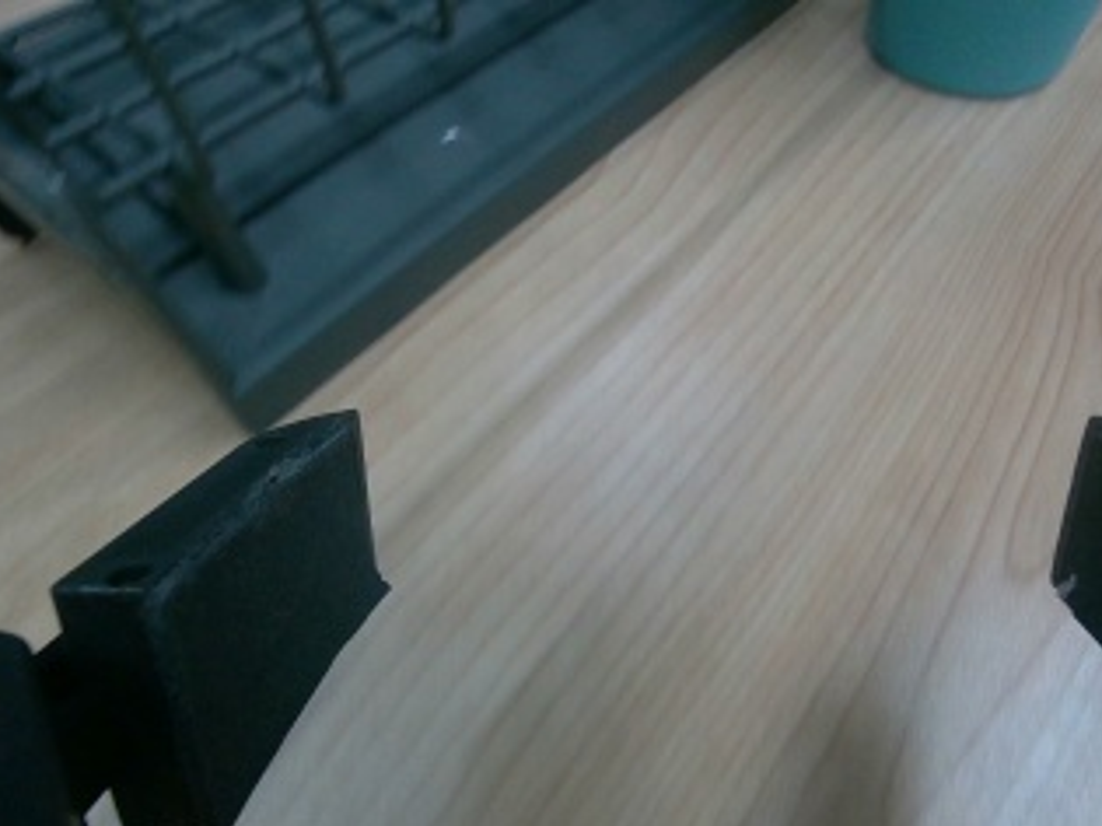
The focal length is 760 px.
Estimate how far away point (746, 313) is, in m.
0.17
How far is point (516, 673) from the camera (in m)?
0.12
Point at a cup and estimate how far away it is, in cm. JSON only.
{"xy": [974, 47], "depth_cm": 20.3}
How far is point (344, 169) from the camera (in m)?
0.17
